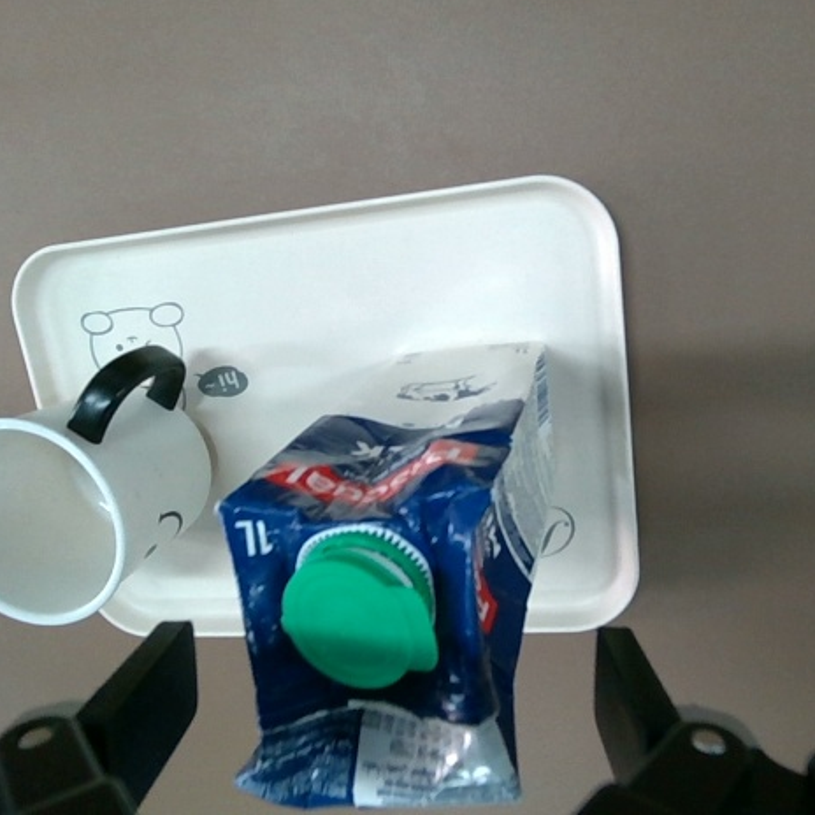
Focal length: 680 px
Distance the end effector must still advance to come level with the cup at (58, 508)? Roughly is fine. 182 mm
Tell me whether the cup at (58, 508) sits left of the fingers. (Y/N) Y
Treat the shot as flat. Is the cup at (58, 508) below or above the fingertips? above
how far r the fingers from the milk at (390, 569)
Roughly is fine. 36 mm
